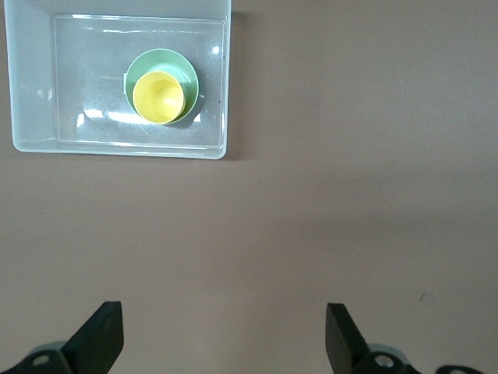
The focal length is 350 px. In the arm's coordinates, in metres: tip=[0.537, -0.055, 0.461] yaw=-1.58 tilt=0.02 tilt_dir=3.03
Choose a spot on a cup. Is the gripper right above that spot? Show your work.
Cup: at (158, 98)
Where the gripper would land: (241, 198)
Error right in the picture ≈ -0.125 m
Error up in the picture ≈ 0.171 m
Picture right, in the arm's axes = (cos(yaw), sin(yaw)) = (cos(-1.58), sin(-1.58)) = (-0.009, -1.000)
Picture up, in the arm's axes = (-sin(yaw), cos(yaw)) = (1.000, -0.009)
Move = error right × picture right + error up × picture up = -0.125 × (-0.009, -1.000) + 0.171 × (1.000, -0.009) = (0.172, 0.123) m
Target = tip + move = (0.537, -0.055) + (0.172, 0.123) = (0.709, 0.068) m
Length of the move = √(0.172² + 0.123²) = 0.211 m
Lined up (within 0.02 m)? 0.211 ≥ 0.02, so no
